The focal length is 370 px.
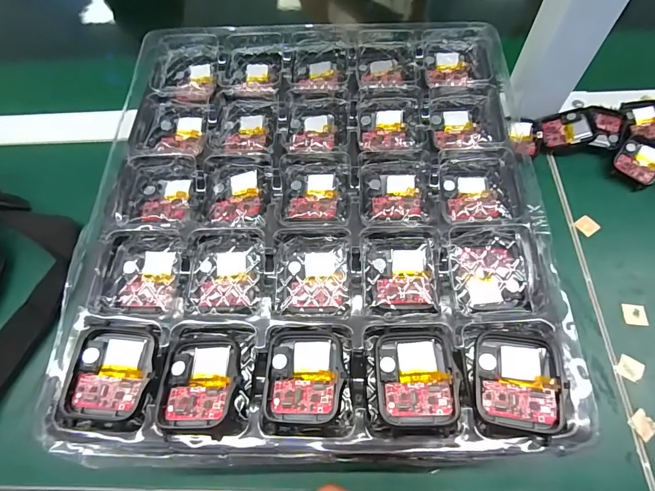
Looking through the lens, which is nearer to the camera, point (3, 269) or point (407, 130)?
point (407, 130)

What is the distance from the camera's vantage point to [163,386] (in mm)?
182

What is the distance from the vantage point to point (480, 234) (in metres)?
0.215

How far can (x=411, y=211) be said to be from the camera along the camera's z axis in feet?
0.768

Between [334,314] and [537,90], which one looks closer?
[334,314]

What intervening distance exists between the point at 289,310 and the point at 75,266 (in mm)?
128

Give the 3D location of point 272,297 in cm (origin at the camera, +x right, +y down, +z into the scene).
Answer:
(-3.1, 2.9, 21.1)

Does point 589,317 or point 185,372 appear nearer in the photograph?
point 185,372

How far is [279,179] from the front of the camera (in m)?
0.243

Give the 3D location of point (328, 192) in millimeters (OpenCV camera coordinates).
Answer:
(1, -35, 243)

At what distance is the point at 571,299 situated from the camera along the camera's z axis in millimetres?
281

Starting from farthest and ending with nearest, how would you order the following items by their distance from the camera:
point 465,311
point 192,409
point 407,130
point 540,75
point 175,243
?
point 540,75, point 407,130, point 175,243, point 465,311, point 192,409

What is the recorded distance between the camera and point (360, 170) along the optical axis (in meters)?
0.237

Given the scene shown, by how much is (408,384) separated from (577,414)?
7.5cm

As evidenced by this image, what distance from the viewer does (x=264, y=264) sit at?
0.219 metres

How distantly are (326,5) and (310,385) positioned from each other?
4.432ft

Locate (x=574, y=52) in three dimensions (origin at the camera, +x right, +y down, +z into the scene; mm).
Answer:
(193, -151, 291)

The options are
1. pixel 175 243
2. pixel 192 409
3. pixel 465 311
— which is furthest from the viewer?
pixel 175 243

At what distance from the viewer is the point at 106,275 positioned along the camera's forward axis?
219 millimetres

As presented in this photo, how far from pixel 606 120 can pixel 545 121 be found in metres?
0.051

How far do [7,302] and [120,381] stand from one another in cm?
20.8

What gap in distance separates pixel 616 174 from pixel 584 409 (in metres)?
0.243

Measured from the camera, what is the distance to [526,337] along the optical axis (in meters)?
0.180
